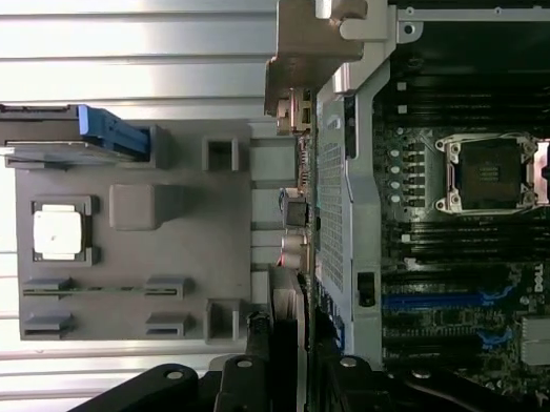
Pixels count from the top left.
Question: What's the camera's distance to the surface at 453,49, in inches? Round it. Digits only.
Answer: 12

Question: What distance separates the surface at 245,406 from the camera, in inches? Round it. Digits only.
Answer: 3

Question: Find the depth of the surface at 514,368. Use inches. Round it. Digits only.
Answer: 16

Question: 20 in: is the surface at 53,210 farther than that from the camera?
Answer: no

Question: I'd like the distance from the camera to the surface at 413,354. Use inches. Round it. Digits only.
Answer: 15

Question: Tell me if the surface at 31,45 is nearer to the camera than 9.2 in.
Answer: no

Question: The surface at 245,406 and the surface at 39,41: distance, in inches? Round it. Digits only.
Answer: 17

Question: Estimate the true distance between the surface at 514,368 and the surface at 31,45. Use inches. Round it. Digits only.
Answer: 22

